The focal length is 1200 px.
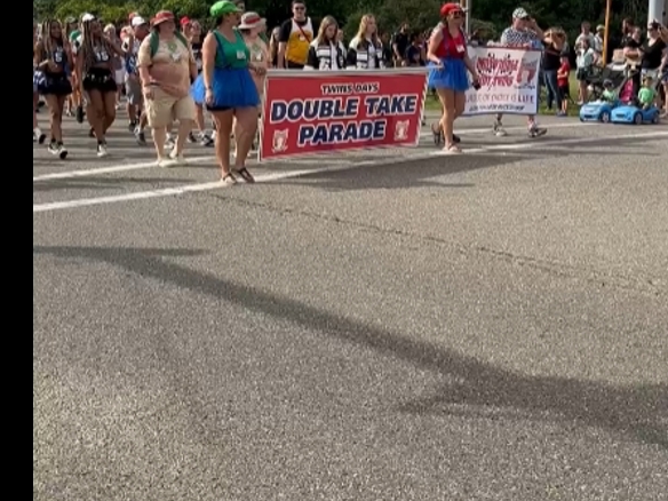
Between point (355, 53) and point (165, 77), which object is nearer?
point (165, 77)

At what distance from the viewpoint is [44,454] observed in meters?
3.78

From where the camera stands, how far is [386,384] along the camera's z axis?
4.42m

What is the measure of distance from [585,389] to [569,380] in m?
0.13

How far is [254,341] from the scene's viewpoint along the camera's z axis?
5.08 m

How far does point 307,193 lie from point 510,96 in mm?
7872

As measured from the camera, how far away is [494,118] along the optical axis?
694 inches

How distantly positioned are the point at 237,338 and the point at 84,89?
361 inches

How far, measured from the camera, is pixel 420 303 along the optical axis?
5.78 metres

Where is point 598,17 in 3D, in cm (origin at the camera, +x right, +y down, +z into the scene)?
(1221, -1072, 5424)

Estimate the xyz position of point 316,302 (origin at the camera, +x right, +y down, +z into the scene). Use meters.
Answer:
(-0.08, 0.25, 5.82)

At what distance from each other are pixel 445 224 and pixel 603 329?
3.01 metres

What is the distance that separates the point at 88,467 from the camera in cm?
367

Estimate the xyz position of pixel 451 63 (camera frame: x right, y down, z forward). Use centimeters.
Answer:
(131, -210, 1336)

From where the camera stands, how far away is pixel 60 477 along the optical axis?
358cm

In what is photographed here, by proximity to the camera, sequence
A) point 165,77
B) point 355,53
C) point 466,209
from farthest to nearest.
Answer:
1. point 355,53
2. point 165,77
3. point 466,209

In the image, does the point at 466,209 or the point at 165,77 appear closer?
the point at 466,209

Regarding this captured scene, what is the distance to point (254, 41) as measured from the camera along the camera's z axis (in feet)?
38.1

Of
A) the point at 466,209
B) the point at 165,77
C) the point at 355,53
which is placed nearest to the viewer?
the point at 466,209

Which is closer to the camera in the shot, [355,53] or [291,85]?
[291,85]

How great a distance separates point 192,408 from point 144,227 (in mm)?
4059

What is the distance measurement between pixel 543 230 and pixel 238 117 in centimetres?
359

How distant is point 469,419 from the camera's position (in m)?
4.02
